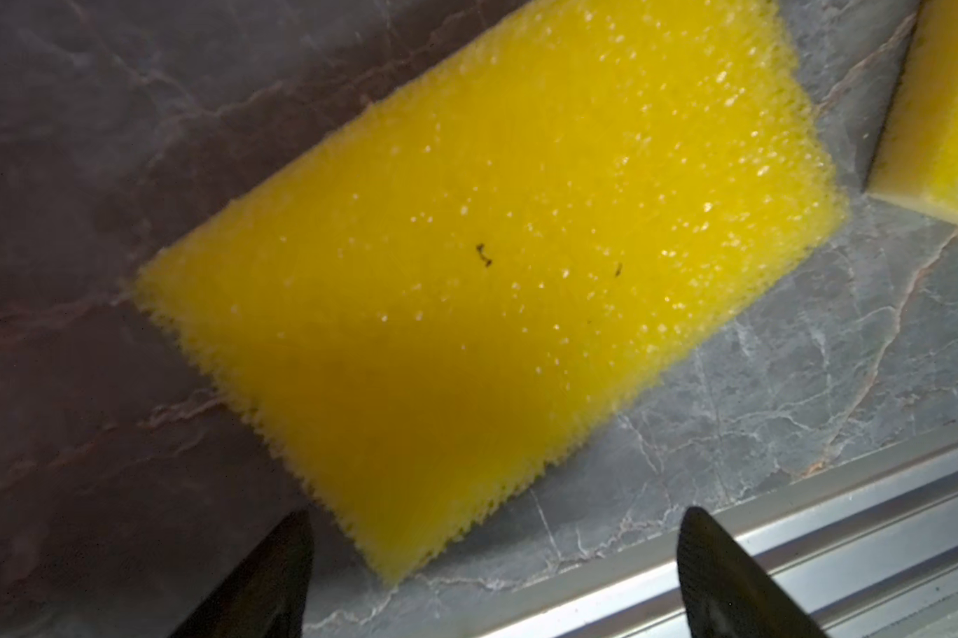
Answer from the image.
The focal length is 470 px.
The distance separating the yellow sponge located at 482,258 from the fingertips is 2.1 inches.
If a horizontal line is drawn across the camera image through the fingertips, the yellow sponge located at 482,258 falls above it.
